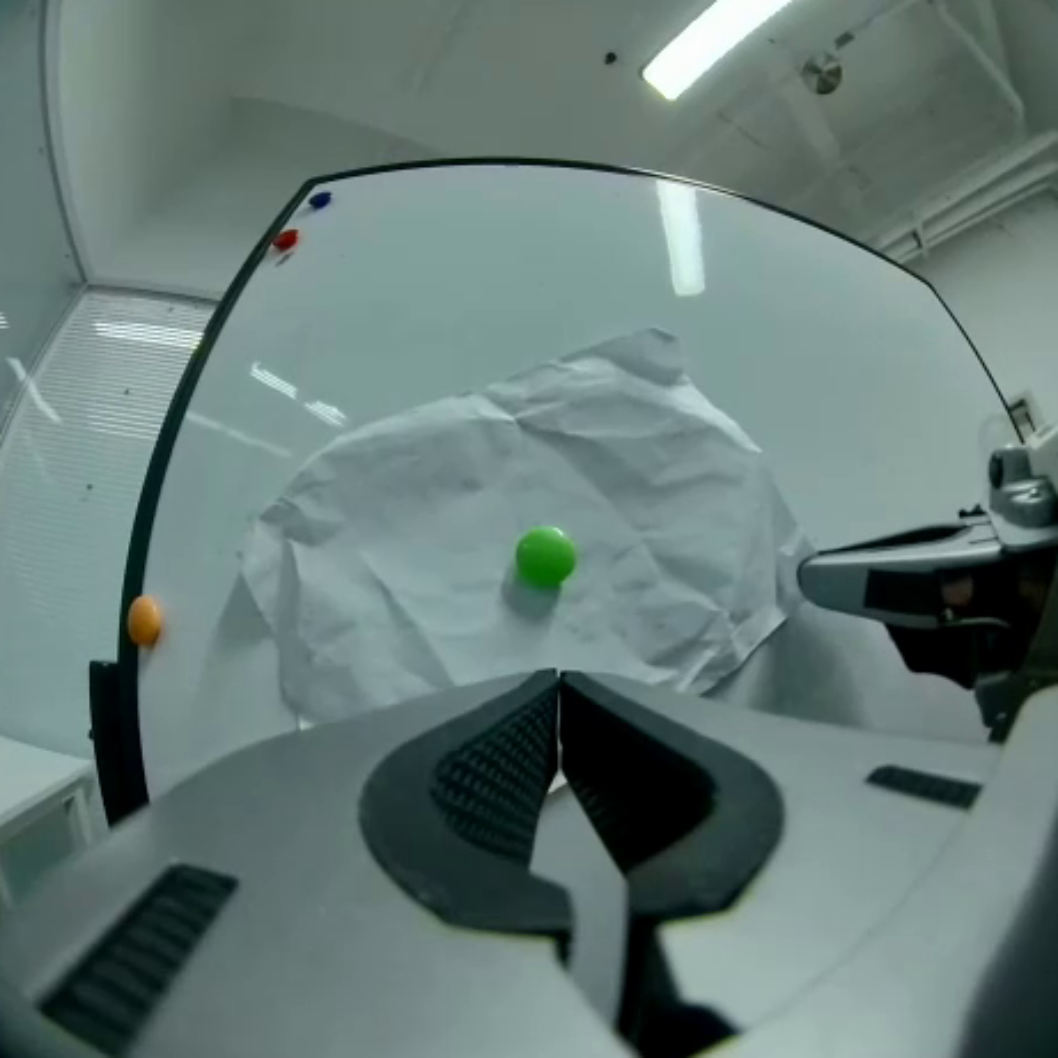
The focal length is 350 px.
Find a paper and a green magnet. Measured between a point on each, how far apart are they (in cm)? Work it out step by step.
Paper: at (444, 538), depth ~ 17.2 cm
Green magnet: at (545, 556), depth ~ 16.6 cm
Gap in the image plane ~ 5.2 cm
Depth gap = 17.2 - 16.6 = 0.6 cm
Straight-line distance = sqrt(gap in the image plane**2 + depth gap**2) = sqrt(5.2**2 + 0.6**2) = 5.2 cm
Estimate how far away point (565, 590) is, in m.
0.169
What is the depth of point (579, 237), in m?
0.281
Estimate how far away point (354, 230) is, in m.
0.262
